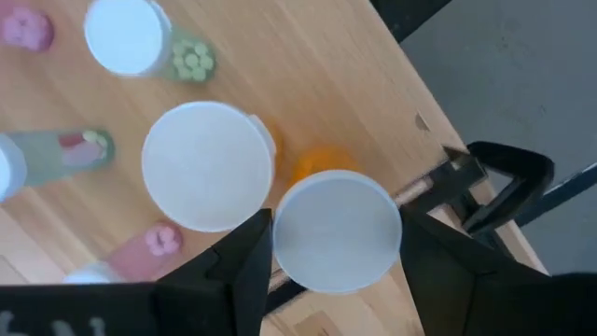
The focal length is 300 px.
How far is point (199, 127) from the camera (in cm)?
9.6
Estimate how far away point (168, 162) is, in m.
0.098
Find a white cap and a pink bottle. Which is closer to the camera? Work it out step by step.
White cap: at (337, 220), depth: about 9.8 cm
Pink bottle: at (28, 29), depth: about 29.4 cm
Compare the depths: 9.8 < 29.4
Closer to the camera: white cap
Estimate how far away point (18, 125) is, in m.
0.316
